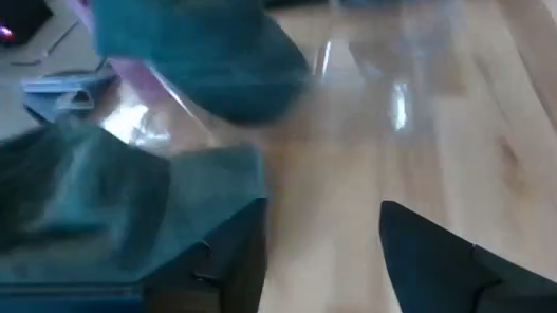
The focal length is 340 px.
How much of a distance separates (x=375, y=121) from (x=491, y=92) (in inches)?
4.45

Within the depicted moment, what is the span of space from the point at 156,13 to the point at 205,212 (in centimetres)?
16.2

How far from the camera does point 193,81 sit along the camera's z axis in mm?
303

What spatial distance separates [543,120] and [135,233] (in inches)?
14.16

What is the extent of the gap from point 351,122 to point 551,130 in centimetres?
17.0

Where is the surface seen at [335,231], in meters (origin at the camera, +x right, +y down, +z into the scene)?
(0.047, 0.060, 0.275)

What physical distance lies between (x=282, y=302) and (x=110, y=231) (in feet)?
0.508

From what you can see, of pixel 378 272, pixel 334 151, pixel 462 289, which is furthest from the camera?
pixel 334 151

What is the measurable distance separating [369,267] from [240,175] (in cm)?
13.8

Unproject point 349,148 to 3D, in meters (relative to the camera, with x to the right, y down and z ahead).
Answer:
(0.067, -0.007, 0.320)

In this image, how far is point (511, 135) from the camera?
0.279m

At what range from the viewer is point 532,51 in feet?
1.083

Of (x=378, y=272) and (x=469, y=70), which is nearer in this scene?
(x=378, y=272)

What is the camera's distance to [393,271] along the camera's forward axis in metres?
0.093

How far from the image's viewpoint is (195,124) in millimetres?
401

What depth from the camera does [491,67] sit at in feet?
1.091

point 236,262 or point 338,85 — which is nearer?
point 236,262

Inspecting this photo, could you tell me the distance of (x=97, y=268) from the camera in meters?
0.273

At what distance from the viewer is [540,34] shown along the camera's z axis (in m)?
0.341

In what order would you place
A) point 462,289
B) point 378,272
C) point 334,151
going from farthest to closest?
1. point 334,151
2. point 378,272
3. point 462,289

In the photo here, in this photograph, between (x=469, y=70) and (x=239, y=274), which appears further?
(x=469, y=70)

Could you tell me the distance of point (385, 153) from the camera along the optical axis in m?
0.304

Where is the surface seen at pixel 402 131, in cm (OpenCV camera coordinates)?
(11.6, -2.3, 31.3)
